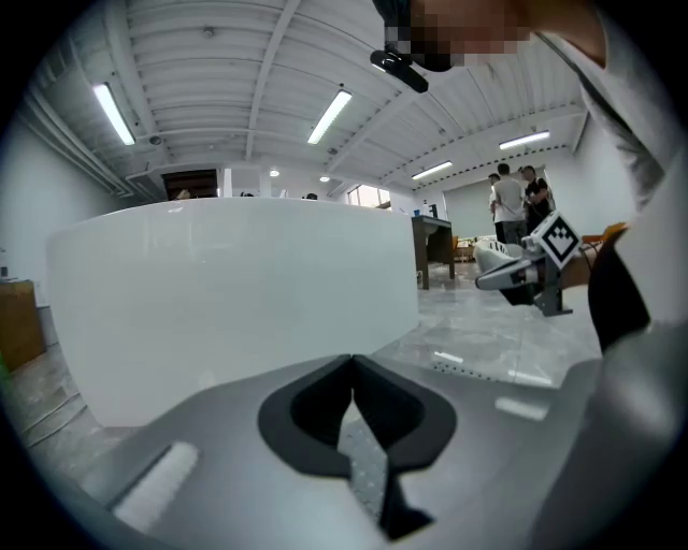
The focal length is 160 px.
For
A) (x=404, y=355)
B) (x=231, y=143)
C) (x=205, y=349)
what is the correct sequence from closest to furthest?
(x=205, y=349)
(x=404, y=355)
(x=231, y=143)

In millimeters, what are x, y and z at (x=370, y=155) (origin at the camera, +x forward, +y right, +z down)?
(3316, 497, -2818)

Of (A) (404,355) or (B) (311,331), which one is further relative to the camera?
(A) (404,355)

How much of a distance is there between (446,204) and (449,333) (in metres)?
5.523

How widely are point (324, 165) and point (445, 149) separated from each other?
291.2 cm

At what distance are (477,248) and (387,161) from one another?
3404 millimetres

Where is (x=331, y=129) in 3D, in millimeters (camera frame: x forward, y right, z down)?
(2385, -322, -2663)

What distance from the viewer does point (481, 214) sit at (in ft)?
13.003

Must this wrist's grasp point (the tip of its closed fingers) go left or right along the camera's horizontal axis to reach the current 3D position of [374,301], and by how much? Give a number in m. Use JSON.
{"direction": "right", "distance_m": 0.086}

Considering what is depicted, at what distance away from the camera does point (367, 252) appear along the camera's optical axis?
1.865ft

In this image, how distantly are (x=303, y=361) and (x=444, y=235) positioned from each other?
2.172m

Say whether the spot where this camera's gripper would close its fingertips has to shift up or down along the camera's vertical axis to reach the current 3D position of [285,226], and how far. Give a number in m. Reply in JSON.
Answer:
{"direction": "up", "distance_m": 0.182}

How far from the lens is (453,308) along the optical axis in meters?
0.900

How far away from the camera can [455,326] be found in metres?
0.679

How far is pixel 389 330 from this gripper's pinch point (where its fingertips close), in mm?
580

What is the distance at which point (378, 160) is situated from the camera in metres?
3.541

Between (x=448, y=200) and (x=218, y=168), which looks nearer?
(x=218, y=168)

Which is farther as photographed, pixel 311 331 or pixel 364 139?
pixel 364 139

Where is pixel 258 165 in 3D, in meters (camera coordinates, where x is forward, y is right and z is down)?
(2.684, -1.836, -2.204)

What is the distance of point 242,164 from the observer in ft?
8.269

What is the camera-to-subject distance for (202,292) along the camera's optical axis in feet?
0.964

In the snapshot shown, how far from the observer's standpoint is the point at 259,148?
2.512m

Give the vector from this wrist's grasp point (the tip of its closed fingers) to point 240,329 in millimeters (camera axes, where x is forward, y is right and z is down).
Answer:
(231, -273, 80)

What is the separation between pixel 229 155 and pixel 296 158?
140.8cm

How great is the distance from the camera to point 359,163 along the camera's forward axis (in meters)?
3.663

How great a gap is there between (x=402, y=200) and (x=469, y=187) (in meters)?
2.185

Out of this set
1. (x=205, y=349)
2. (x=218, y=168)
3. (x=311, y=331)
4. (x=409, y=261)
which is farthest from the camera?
(x=218, y=168)
